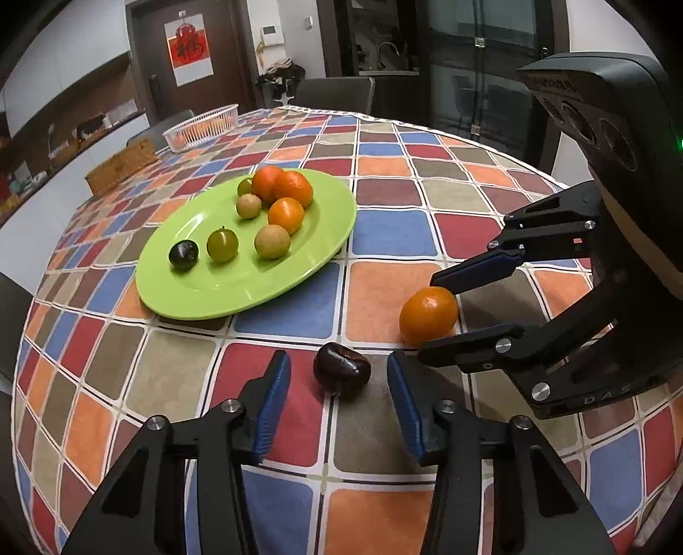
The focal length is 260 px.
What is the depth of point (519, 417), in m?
0.064
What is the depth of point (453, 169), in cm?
31.0
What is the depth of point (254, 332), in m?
0.165
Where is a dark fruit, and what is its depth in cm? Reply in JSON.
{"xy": [340, 369], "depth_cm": 12.2}
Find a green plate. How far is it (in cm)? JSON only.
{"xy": [212, 290], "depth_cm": 17.7}
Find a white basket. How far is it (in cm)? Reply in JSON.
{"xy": [197, 129], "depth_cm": 58.6}
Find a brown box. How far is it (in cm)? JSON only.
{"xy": [136, 156], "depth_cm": 56.4}
